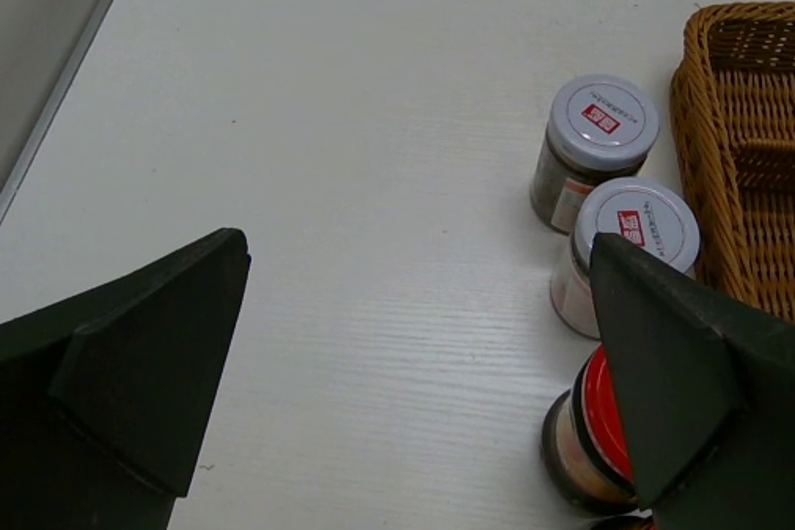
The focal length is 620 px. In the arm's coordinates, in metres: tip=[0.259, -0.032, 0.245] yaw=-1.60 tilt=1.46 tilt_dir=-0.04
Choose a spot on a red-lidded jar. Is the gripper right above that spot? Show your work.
Red-lidded jar: pixel (594, 441)
Where the gripper would land: (415, 435)
Gap right in the image ≈ 0.068 m
Gap up in the image ≈ -0.025 m
Image right, in the arm's axes = (cos(yaw), sin(yaw)) = (cos(-1.60), sin(-1.60)) = (-0.029, -1.000)
Image up, in the arm's axes = (-sin(yaw), cos(yaw)) = (1.000, -0.029)
Move = gap right · image right + gap up · image up = 0.068 · (-0.029, -1.000) + (-0.025) · (1.000, -0.029) = (-0.027, -0.067) m
New position = tip + move = (0.259, -0.032) + (-0.027, -0.067) = (0.232, -0.099) m
Distance to move = √((-0.027)² + (-0.067)²) = 0.072 m
Lined up (within 0.02 m)? 0.072 ≥ 0.02, so no
